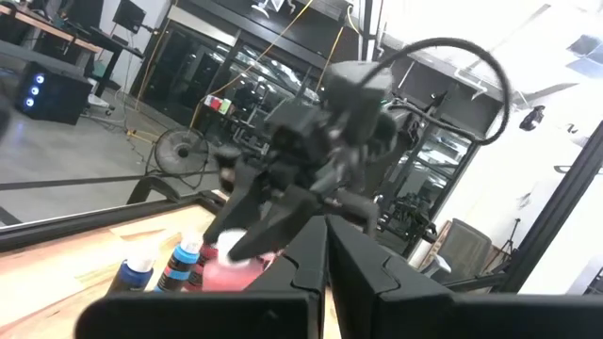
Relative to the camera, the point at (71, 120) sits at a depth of 3.1 m.
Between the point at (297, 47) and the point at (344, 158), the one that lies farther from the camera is the point at (297, 47).
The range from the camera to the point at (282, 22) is 4.0 m.
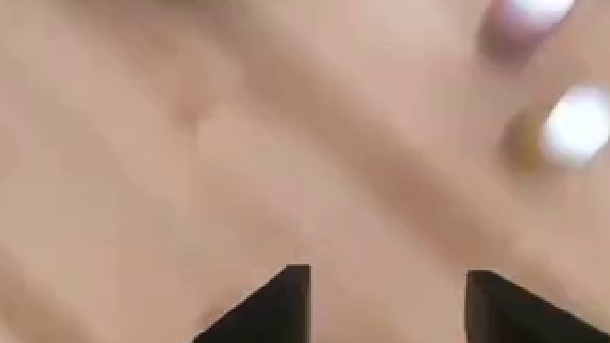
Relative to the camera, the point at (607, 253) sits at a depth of 0.3 m.
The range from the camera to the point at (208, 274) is 0.4 m.
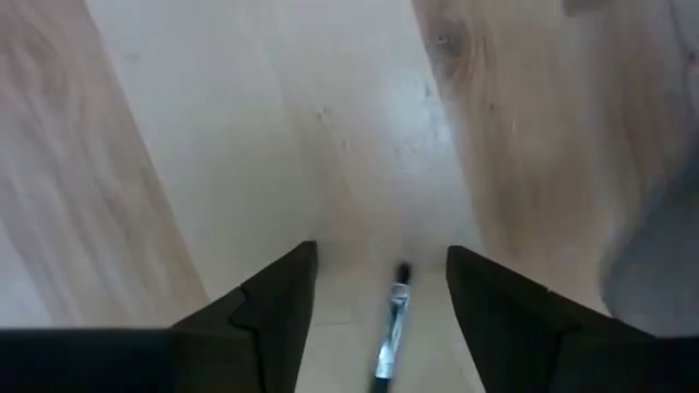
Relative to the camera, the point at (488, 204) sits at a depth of 0.1 m.
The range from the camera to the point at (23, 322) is 0.1 m.
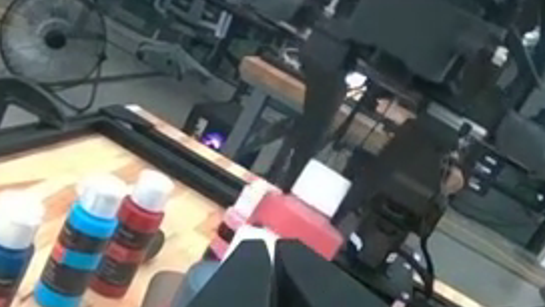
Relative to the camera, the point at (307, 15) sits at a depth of 0.4 m.
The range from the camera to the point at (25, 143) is 0.6 m.
